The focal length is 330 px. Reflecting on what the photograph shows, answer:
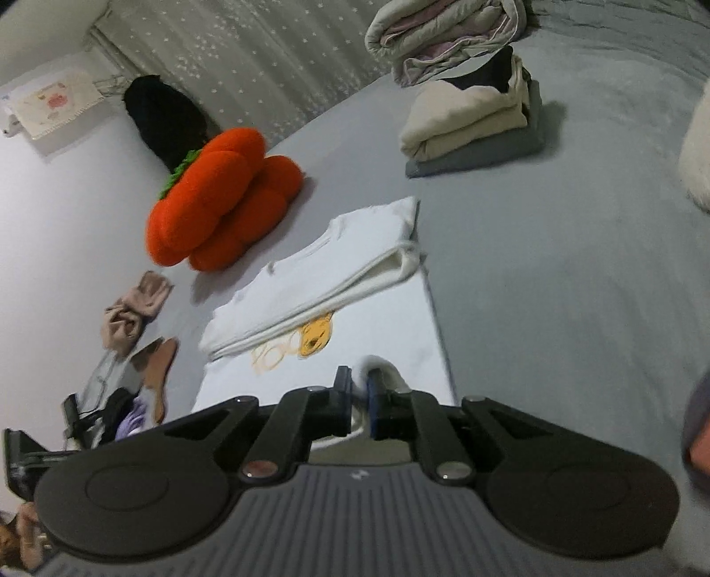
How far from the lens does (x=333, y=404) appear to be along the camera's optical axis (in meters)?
0.094

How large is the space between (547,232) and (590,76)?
13.84 inches

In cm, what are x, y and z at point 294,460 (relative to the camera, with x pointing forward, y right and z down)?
(6.2, -1.3, 3.5)

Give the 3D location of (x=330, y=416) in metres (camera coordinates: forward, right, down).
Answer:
(0.089, -0.008, 0.034)

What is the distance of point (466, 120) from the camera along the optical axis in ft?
1.026

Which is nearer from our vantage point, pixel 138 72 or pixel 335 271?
pixel 335 271

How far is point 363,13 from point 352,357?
202.6 cm

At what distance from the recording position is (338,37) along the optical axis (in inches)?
58.75

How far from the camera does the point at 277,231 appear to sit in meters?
0.600

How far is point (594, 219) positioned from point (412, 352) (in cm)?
18.7

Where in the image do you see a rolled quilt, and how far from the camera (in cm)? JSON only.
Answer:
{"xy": [443, 35], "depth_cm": 67.2}

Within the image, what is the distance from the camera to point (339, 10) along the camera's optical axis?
1.373 meters

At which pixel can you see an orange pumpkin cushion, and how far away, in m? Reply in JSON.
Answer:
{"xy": [218, 199], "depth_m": 0.529}

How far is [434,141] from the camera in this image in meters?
0.364

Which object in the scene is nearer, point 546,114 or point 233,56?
point 546,114

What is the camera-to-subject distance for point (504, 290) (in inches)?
9.19

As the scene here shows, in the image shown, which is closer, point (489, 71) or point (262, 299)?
point (489, 71)

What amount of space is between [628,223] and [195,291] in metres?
0.774

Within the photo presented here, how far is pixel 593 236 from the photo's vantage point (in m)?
0.207
